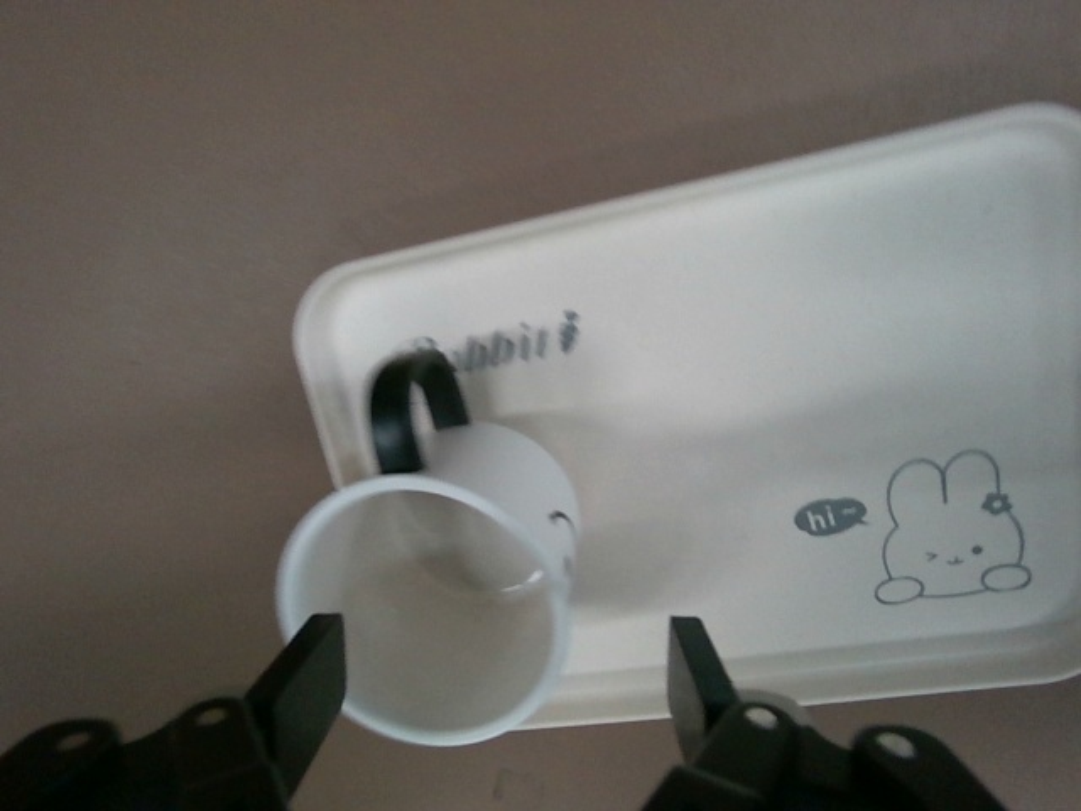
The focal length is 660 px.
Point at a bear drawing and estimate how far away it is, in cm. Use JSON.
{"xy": [946, 533], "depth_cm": 26.0}
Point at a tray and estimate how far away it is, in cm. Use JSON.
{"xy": [759, 340], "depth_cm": 25.2}
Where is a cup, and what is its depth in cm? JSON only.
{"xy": [429, 619], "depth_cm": 26.4}
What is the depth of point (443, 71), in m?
0.246
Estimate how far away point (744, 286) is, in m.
0.248
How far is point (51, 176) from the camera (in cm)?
28.0
